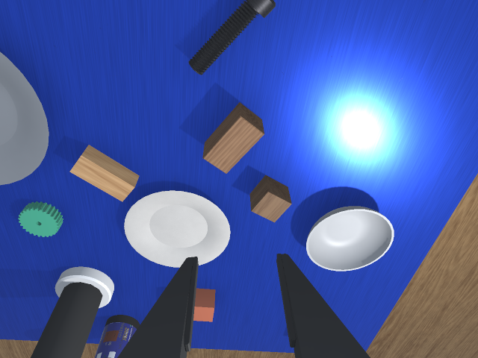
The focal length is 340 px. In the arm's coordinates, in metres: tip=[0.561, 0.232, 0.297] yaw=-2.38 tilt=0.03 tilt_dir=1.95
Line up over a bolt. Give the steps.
Bolt: pixel (229, 33)
Where the gripper would land: (233, 48)
Error right in the picture ≈ -0.003 m
Error up in the picture ≈ 0.020 m
Picture right, in the arm's axes = (cos(yaw), sin(yaw)) = (cos(-2.38), sin(-2.38)) = (-0.724, -0.690)
Picture up, in the arm's axes = (-sin(yaw), cos(yaw)) = (0.690, -0.724)
Move = error right × picture right + error up × picture up = -0.003 × (-0.724, -0.690) + 0.020 × (0.690, -0.724) = (0.016, -0.012) m
Goal = tip + move = (0.561, 0.232) + (0.016, -0.012) = (0.577, 0.220) m
Length of the move = √(0.016² + (-0.012)²) = 0.02000 m
Lined up to begin with (within 0.02 m)? 0.02000 ≥ 0.02, so no
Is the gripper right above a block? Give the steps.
Block: pixel (233, 138)
Where the gripper would land: (233, 48)
Error right in the picture ≈ -0.002 m
Error up in the picture ≈ -0.086 m
Picture right, in the arm's axes = (cos(yaw), sin(yaw)) = (cos(-2.38), sin(-2.38)) = (-0.724, -0.690)
Picture up, in the arm's axes = (-sin(yaw), cos(yaw)) = (0.690, -0.724)
Move = error right × picture right + error up × picture up = -0.002 × (-0.724, -0.690) + (-0.086) × (0.690, -0.724) = (-0.058, 0.064) m
Goal = tip + move = (0.561, 0.232) + (-0.058, 0.064) = (0.503, 0.296) m
Length of the move = √((-0.058)² + 0.064²) = 0.086 m
Lined up (within 0.02 m)? 0.086 ≥ 0.02, so no
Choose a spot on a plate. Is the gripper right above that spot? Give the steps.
Plate: pixel (176, 228)
Where the gripper would land: (233, 48)
Error right in the picture ≈ -0.091 m
Error up in the picture ≈ -0.253 m
Picture right, in the arm's axes = (cos(yaw), sin(yaw)) = (cos(-2.38), sin(-2.38)) = (-0.724, -0.690)
Picture up, in the arm's axes = (-sin(yaw), cos(yaw)) = (0.690, -0.724)
Move = error right × picture right + error up × picture up = -0.091 × (-0.724, -0.690) + (-0.253) × (0.690, -0.724) = (-0.109, 0.246) m
Goal = tip + move = (0.561, 0.232) + (-0.109, 0.246) = (0.452, 0.478) m
Length of the move = √((-0.109)² + 0.246²) = 0.269 m
Lined up (within 0.02 m)? 0.269 ≥ 0.02, so no
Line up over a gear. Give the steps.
Gear: pixel (40, 219)
Where the gripper would land: (233, 48)
Error right in the picture ≈ -0.273 m
Error up in the picture ≈ -0.219 m
Picture right, in the arm's axes = (cos(yaw), sin(yaw)) = (cos(-2.38), sin(-2.38)) = (-0.724, -0.690)
Picture up, in the arm's axes = (-sin(yaw), cos(yaw)) = (0.690, -0.724)
Move = error right × picture right + error up × picture up = -0.273 × (-0.724, -0.690) + (-0.219) × (0.690, -0.724) = (0.047, 0.347) m
Goal = tip + move = (0.561, 0.232) + (0.047, 0.347) = (0.608, 0.579) m
Length of the move = √(0.047² + 0.347²) = 0.350 m
Lined up to begin with (within 0.02 m)? 0.350 ≥ 0.02, so no
